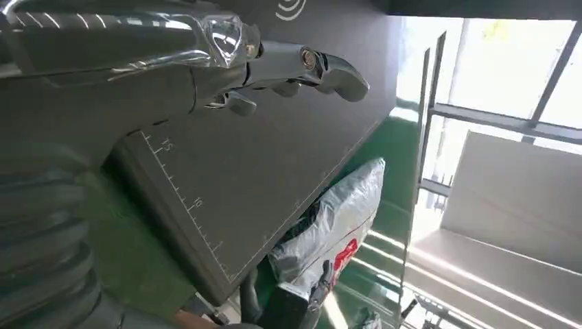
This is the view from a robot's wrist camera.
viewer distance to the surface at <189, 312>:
24.9 cm
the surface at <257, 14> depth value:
18.5 cm
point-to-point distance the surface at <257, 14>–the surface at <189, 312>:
24.0 cm
